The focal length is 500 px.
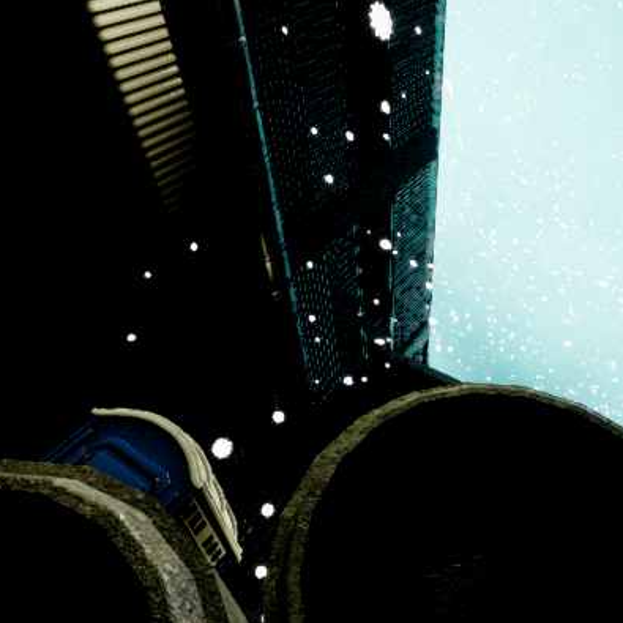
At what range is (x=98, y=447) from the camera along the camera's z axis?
5.07 m

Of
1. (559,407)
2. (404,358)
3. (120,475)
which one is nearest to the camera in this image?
(559,407)

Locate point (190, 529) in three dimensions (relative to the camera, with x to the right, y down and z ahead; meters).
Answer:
(-1.06, 1.98, 4.78)

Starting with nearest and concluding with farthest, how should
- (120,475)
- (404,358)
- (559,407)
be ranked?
(559,407)
(120,475)
(404,358)

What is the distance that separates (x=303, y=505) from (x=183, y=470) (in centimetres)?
278

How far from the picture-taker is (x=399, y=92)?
12.9m

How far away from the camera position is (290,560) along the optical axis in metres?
2.15

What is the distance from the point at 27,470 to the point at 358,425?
4.83 ft

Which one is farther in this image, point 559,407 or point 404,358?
point 404,358

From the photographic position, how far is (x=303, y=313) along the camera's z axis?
13.1 meters

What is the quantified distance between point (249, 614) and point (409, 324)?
13168mm

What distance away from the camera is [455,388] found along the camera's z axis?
268 centimetres

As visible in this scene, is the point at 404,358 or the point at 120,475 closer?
the point at 120,475

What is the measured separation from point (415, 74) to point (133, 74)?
27.1 feet

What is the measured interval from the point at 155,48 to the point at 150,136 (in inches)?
48.4

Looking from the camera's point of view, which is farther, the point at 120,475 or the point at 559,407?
the point at 120,475

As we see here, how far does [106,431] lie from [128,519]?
386cm

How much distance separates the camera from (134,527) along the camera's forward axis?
1.69 m

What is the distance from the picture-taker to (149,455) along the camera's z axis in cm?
499

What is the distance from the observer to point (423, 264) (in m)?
18.1

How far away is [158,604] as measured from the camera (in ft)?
4.87

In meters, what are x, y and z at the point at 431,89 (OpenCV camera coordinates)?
(3.50, -6.35, 14.13)

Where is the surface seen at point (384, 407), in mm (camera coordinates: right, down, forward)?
(422, 543, 2793)
